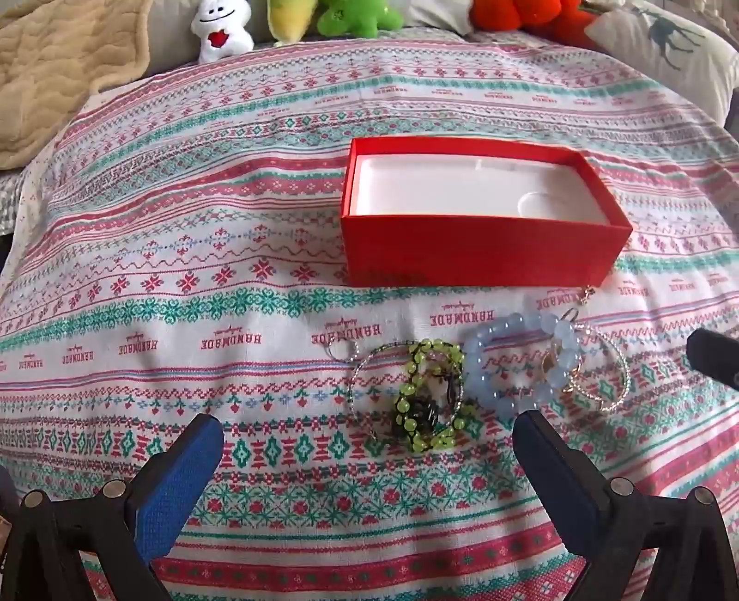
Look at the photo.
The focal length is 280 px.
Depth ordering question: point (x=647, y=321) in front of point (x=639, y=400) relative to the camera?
No
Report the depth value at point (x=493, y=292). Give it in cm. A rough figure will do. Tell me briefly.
Somewhere near 22 cm.
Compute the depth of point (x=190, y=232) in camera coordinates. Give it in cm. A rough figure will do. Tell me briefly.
24 cm from the camera.
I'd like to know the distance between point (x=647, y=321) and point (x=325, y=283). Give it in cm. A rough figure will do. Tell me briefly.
25 cm or so.
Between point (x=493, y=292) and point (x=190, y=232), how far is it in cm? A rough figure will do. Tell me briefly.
approx 24 cm
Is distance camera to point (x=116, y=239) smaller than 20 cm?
No
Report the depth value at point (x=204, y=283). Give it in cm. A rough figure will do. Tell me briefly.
22 cm from the camera.
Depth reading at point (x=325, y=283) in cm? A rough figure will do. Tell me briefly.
About 23 cm.
